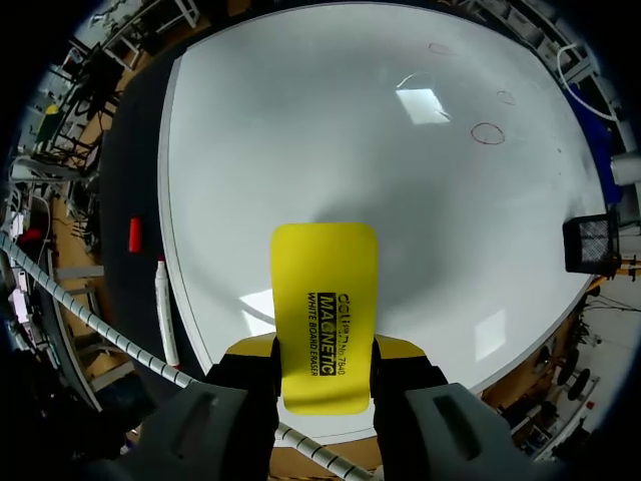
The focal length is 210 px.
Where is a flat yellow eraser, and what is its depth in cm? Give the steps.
Pixel: (325, 292)
Edges: (274, 319), (376, 319)
Size in the image = 376 - 274 = 102 px
Actual size ≈ 4.5 cm
Depth = focal length × actual size / size in the image = 210 × 4.5 / 102 = 9.3 cm
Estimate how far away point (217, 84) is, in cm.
16.7
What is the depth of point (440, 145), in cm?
15.7
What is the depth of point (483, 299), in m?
0.15
